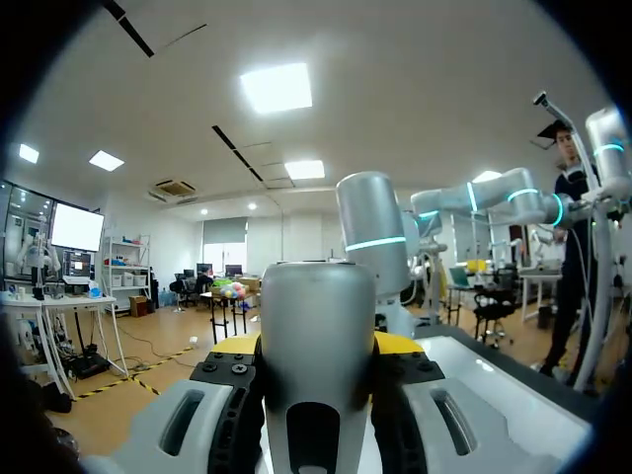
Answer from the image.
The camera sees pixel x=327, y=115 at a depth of 201 centimetres.
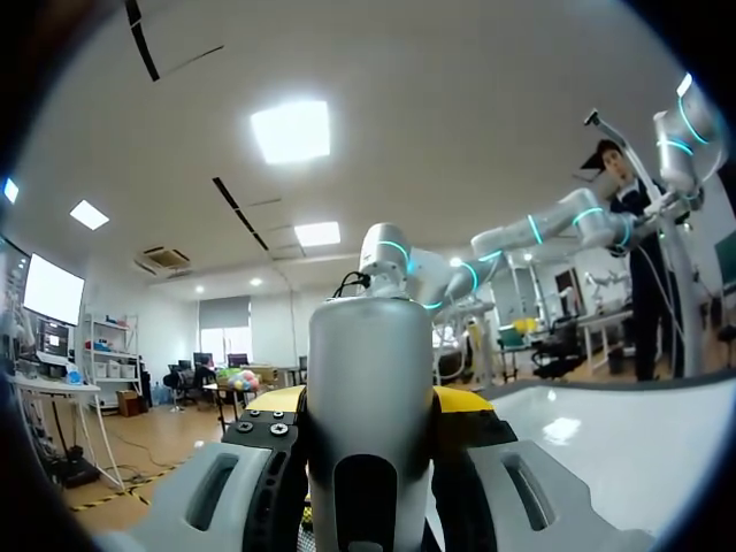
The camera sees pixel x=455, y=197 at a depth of 290 centimetres.
